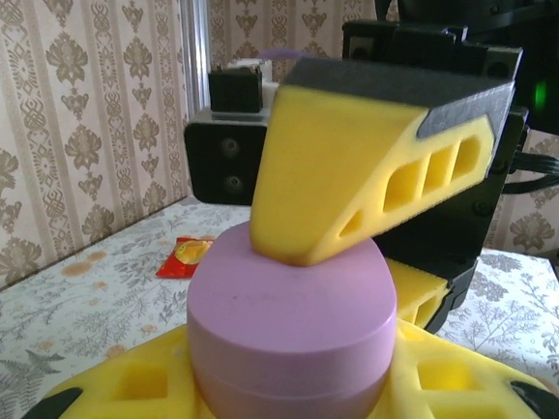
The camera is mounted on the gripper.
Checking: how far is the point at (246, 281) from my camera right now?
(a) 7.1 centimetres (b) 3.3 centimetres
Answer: (a)
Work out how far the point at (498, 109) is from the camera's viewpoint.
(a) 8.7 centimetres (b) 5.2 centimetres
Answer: (a)
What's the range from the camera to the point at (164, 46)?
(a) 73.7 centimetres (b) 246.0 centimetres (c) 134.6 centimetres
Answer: (a)
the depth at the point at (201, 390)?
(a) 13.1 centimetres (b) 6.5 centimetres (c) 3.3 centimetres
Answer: (b)
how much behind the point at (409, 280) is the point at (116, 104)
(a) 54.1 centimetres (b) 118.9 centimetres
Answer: (a)
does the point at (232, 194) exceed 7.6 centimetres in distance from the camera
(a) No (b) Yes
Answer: (b)
